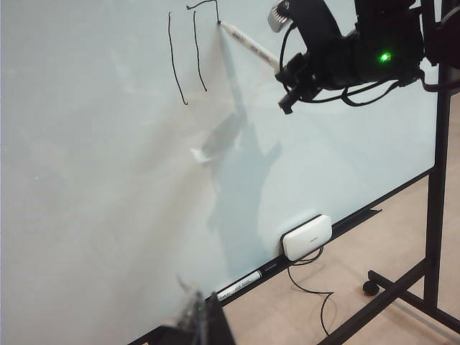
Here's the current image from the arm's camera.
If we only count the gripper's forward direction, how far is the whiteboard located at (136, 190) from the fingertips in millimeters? 370 mm
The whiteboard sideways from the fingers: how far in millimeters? left: 150 mm
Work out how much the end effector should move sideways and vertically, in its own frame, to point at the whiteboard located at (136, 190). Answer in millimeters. left: 150 mm; down: 192 mm
